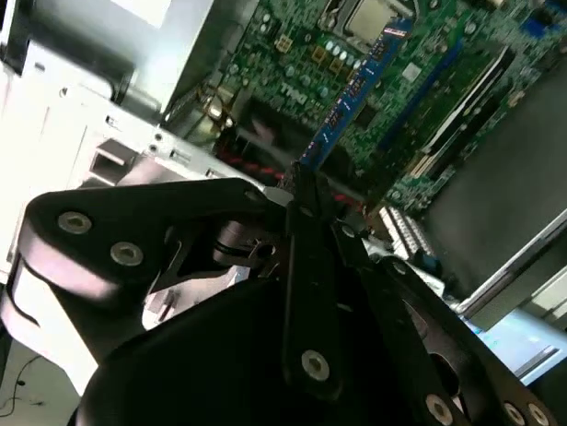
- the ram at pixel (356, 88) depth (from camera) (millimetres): 171
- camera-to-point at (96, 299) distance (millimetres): 70
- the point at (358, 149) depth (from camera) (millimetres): 361
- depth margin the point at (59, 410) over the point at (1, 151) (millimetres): 1375
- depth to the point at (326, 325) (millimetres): 77
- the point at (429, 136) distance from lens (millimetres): 283
